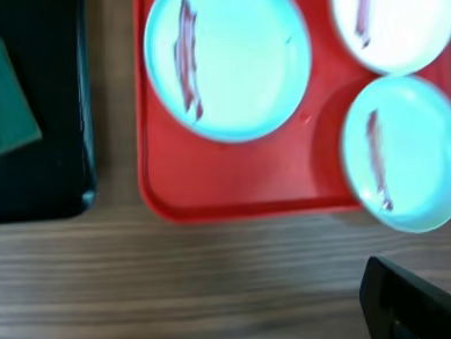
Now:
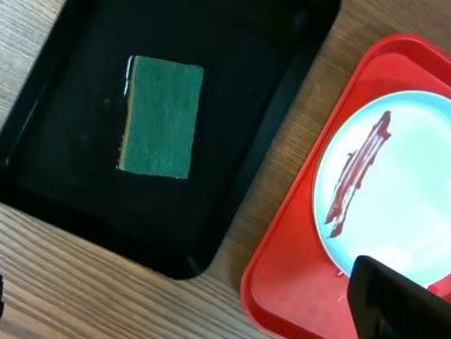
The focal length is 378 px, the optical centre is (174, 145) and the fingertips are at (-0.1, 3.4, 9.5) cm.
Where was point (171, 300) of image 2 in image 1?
[96, 243]
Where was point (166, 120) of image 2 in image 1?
out of view
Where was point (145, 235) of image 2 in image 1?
[40, 202]
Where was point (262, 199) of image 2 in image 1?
[123, 120]
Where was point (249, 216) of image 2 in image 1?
[120, 140]
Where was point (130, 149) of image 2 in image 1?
out of view
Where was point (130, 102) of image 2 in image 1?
out of view
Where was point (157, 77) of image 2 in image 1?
out of view
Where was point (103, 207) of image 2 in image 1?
out of view
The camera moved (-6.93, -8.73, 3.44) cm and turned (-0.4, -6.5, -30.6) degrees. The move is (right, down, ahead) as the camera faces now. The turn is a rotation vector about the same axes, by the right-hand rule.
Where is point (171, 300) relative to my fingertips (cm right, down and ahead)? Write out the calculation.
Match in image 1: (96, 243)
Lens distortion: small
With the camera's turn undone = (96, 243) rotated by (0.4, 6.5, 30.6) degrees = (101, 197)
Disparity in y = 197 − 300 = -103 px
Pixels from centre = 197 − 145 = 52 px
Depth = (focal length × move down − pixels from centre × move ahead) ÷ disparity = (378 × (-8.73) − 52 × 3.44) ÷ (-103) = (-3299.94 − 178.88) ÷ (-103) = -3478.82 ÷ (-103) = 33.8 cm
Right of the camera = (x − centre x) × depth ÷ focal length = (171 − 174) × 33.8 ÷ 378 = -0.3 cm
Down from the camera = (y − centre y) × depth ÷ focal length = (300 − 145) × 33.8 ÷ 378 = 13.9 cm
From the fingertips = (right, down, depth) − fingertips = (-0.3, 13.9, 33.8) − (-0.1, 3.4, 9.5) = (-0.2, 10.5, 24.3) cm
Would the fingertips close on that exact spot? no
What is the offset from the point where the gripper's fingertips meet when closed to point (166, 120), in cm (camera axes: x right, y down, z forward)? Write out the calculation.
Match in image 1: out of view, so can't triangulate
Depth ≈ 29.0 cm
Right of the camera = (x − centre x) × depth ÷ focal length = (166 − 174) × 29.0 ÷ 378 = -0.6 cm
Down from the camera = (y − centre y) × depth ÷ focal length = (120 − 145) × 29.0 ÷ 378 = -1.9 cm
From the fingertips = (right, down, depth) − fingertips = (-0.6, -1.9, 29.0) − (-0.1, 3.4, 9.5) = (-0.5, -5.3, 19.5) cm
Would the fingertips close on that exact spot? no
